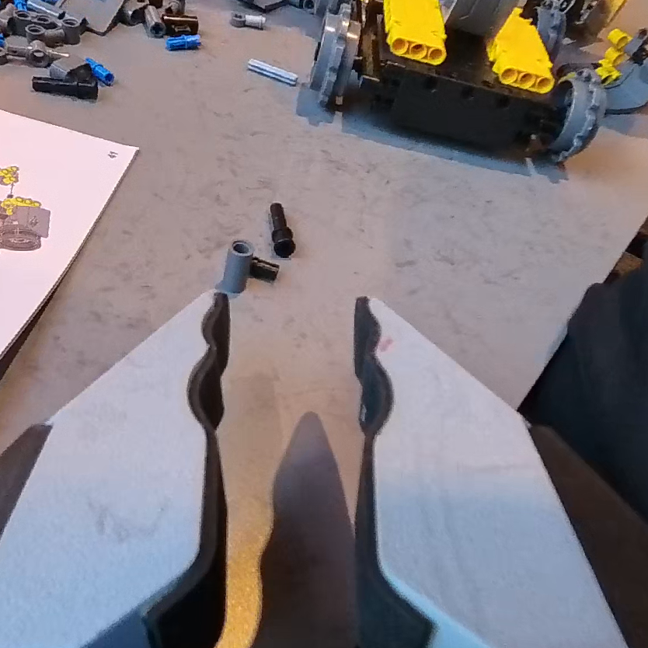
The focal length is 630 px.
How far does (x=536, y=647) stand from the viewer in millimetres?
64

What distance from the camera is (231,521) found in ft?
0.479

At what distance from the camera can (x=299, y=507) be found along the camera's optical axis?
6.05 inches

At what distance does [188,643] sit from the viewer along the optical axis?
70mm

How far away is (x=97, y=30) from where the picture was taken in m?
0.282

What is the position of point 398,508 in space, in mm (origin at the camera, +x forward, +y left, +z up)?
(79, -9, -24)

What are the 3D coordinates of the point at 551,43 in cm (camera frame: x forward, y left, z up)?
(33.4, -11.4, 14.1)

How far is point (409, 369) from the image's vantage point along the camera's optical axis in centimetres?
10.7

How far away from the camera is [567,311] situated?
235 millimetres

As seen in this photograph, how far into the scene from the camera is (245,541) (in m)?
0.144

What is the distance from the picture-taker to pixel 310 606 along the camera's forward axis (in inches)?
5.42
